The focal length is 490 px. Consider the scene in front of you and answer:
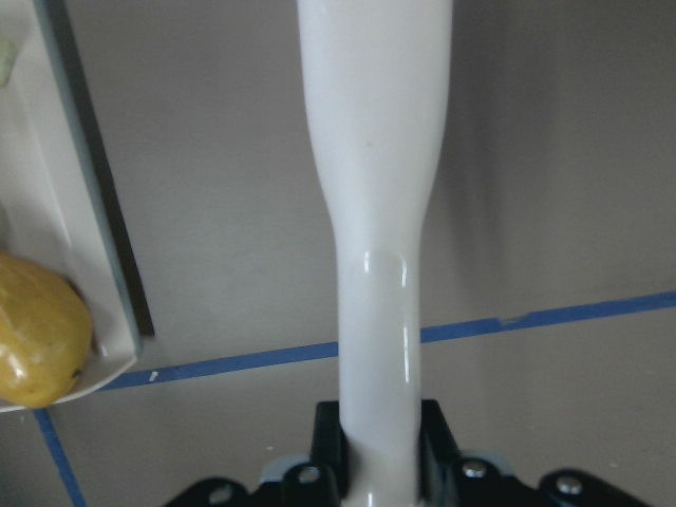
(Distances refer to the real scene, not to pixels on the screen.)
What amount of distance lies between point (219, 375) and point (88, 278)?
0.316 ft

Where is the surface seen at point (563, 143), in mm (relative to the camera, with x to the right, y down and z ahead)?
(115, -58, 252)

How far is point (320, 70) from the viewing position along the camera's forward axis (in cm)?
12.4

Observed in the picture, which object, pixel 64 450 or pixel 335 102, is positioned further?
pixel 64 450

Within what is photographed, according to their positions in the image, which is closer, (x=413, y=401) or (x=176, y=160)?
(x=413, y=401)

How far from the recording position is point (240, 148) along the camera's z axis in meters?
0.258

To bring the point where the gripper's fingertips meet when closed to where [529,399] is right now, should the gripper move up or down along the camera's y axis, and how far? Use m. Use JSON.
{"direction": "down", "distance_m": 0.032}

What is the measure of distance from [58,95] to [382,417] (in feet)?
0.766

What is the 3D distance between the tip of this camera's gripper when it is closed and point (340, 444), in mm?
31

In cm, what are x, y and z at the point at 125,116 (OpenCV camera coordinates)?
(-11.1, -7.2, 25.5)

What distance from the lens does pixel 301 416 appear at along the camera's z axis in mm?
314

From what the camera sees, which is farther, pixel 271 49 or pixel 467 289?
pixel 467 289

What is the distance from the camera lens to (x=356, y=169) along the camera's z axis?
124mm

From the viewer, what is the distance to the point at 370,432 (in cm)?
13.2

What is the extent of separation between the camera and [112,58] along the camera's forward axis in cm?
24.5

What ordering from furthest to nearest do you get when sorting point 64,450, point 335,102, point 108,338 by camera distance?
point 64,450 > point 108,338 > point 335,102

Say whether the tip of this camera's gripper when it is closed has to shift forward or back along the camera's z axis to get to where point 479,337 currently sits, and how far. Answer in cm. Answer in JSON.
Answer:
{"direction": "forward", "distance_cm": 13.0}

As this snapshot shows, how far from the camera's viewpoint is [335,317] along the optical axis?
29.0cm

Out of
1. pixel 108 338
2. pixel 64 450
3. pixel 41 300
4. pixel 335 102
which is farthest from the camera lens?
pixel 64 450

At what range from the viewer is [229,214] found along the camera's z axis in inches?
10.67

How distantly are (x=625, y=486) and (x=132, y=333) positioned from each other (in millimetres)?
333

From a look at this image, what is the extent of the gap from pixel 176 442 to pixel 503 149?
27.2 cm

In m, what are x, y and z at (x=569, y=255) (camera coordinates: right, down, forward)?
(0.128, 0.000, 0.272)

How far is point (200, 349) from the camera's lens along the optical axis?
300 mm

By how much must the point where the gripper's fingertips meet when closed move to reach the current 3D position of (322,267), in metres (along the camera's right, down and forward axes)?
(-0.022, -0.051, 0.119)

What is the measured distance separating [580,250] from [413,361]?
0.181m

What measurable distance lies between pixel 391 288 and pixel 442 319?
0.168m
